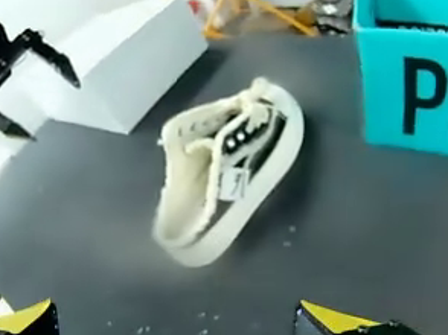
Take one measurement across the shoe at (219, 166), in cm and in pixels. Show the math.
Actual size: about 13.7 cm
Endpoints: (166, 125), (262, 200)
Apparent size = sqrt((262 - 166)^2 + (200 - 125)^2) = 122 px
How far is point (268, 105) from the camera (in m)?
0.365
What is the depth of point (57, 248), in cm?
47.9
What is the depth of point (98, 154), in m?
0.583
